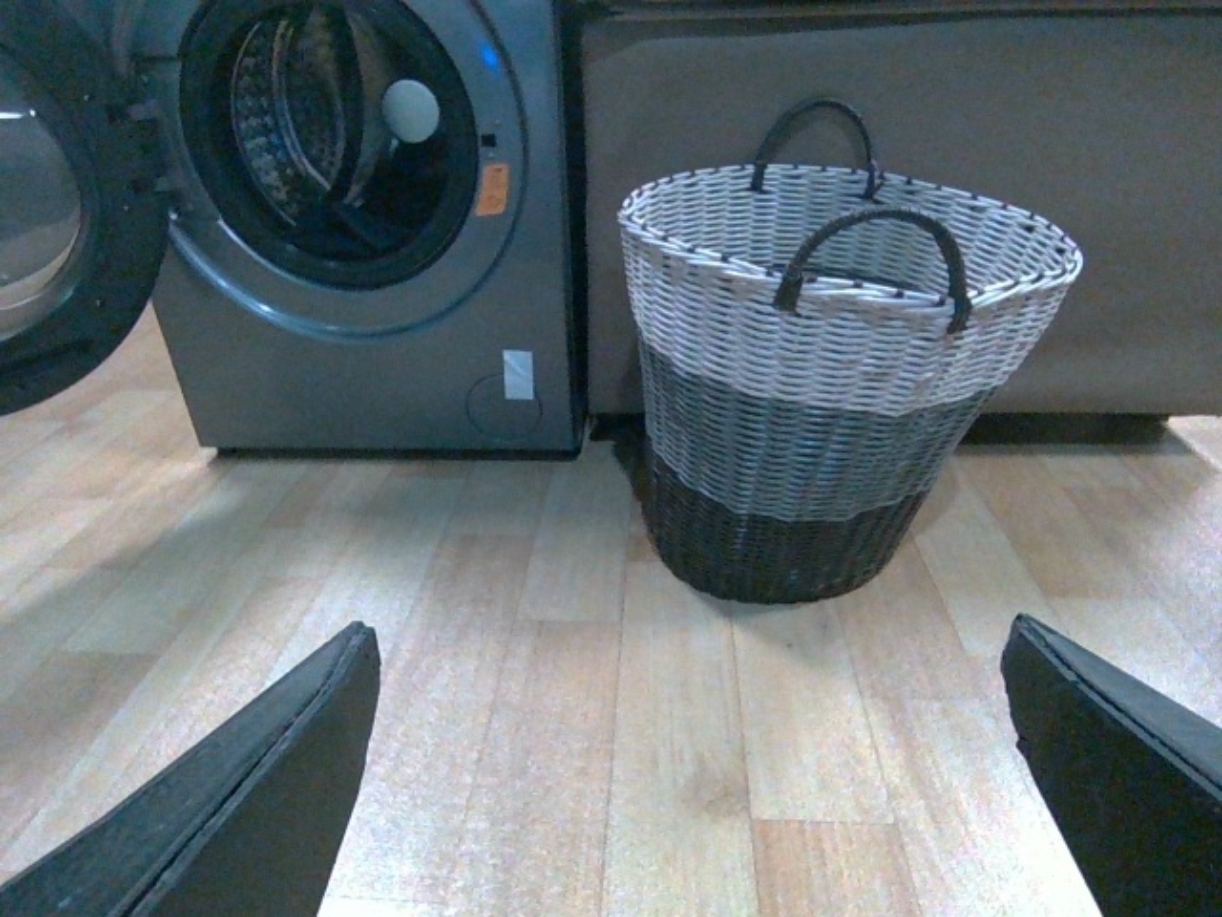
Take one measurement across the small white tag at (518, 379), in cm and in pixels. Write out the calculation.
Actual span ≈ 6.3 cm
Endpoints: (517, 349), (520, 399)
Span in the image = √((520 - 517)² + (399 - 349)²) = 50 px
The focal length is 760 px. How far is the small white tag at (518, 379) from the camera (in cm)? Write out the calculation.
Distance from the camera = focal length × actual span / span in the image = 760 × 6.3 / 50 = 95.8 cm
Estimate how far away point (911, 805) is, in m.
0.653
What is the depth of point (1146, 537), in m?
0.964
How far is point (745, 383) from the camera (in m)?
0.699
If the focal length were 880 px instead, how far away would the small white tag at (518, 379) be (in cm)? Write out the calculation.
Distance from the camera = focal length × actual span / span in the image = 880 × 6.3 / 50 = 110.9 cm
